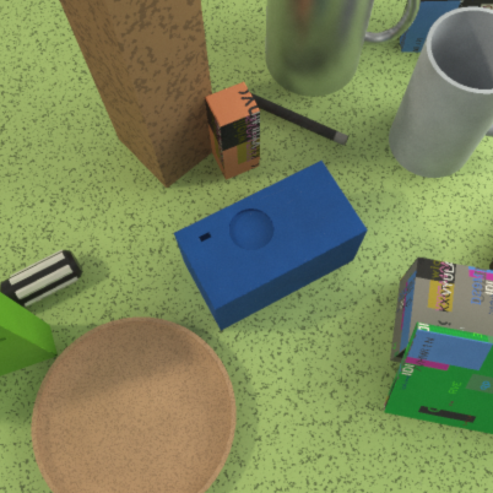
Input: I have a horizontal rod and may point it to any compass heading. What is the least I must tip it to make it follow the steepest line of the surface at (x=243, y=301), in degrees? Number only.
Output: 89
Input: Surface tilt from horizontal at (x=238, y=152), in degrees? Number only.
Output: 90
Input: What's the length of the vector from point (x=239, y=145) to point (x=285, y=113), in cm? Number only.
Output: 7.3
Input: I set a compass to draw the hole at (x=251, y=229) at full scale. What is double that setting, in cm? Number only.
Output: 3.0
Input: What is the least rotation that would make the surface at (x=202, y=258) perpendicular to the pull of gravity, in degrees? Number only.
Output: 0
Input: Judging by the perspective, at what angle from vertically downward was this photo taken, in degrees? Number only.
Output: 21
